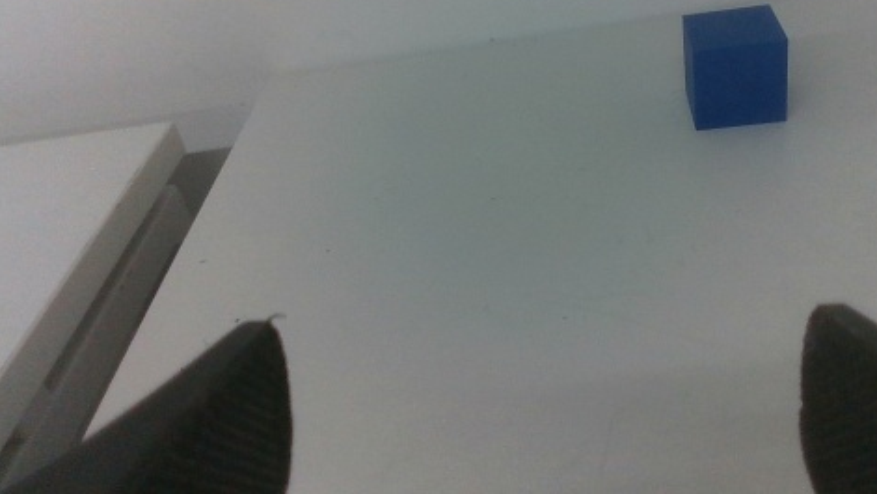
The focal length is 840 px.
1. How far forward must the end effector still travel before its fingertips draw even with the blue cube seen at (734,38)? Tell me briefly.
Around 13.3 inches to go.
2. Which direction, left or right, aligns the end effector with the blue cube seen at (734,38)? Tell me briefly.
Confirmed: right.
